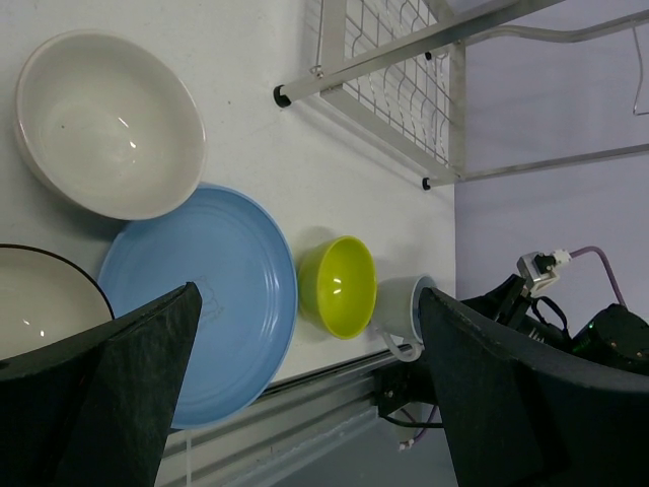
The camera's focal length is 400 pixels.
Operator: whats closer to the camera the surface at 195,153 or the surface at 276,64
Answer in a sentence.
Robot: Comparing the surface at 195,153 and the surface at 276,64, the smaller distance from the camera belongs to the surface at 195,153.
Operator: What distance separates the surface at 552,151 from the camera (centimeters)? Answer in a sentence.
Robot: From the viewpoint of this photo, the surface at 552,151 is 79.3 centimetres away.
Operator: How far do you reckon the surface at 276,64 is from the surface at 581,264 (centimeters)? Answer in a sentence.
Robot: The distance of the surface at 276,64 from the surface at 581,264 is about 67.4 centimetres.
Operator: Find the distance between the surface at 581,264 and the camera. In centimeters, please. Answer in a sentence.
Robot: The distance between the lens and the surface at 581,264 is 75.3 centimetres.
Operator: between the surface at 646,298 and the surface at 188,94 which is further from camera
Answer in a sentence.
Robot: Between the surface at 188,94 and the surface at 646,298, the one that lies farther from the camera is the surface at 646,298.
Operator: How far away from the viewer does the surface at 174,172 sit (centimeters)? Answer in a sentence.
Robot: The range from the camera to the surface at 174,172 is 29.3 centimetres.
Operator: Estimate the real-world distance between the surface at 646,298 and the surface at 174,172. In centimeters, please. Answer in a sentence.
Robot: The actual distance between the surface at 646,298 and the surface at 174,172 is close to 80.1 centimetres.
